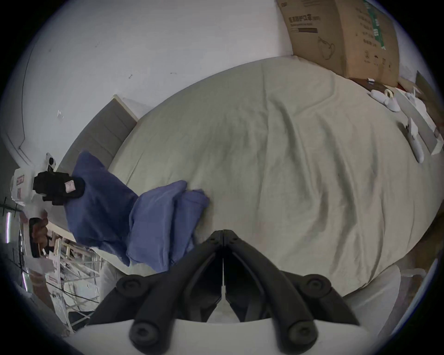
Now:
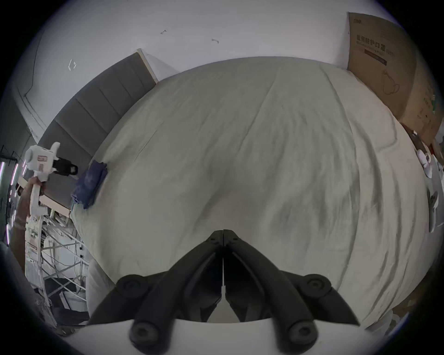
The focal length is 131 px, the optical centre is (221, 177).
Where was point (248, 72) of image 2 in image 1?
[198, 94]
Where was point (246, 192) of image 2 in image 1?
[183, 179]
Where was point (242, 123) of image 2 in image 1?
[185, 138]
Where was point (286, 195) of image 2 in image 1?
[205, 173]
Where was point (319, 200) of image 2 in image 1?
[227, 169]
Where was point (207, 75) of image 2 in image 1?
[171, 106]
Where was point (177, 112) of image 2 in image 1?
[151, 143]
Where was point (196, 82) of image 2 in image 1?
[163, 115]
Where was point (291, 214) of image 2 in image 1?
[206, 184]
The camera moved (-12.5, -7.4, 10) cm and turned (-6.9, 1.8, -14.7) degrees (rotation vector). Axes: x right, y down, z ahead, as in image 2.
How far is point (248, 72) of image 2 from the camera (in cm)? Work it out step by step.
In image 1: (198, 94)
Lens distortion: too large to triangulate
Estimated depth ≈ 42.1 cm
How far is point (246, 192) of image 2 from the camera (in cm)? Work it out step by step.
In image 1: (183, 179)
Lens distortion: small
With the camera's turn undone = (183, 179) rotated by (6.9, -1.8, 14.7) degrees = (181, 153)
Parallax in x = 181 − 246 = -65 px
Pixels from centre = 181 − 221 = -40 px
Depth = (focal length × move right − pixels from centre × move ahead) / parallax = (131 × (-12.5) − (-40) × 10) / (-65) = (-1637.5 − (-400)) / (-65) = -1237.5 / (-65) = 19.0 cm
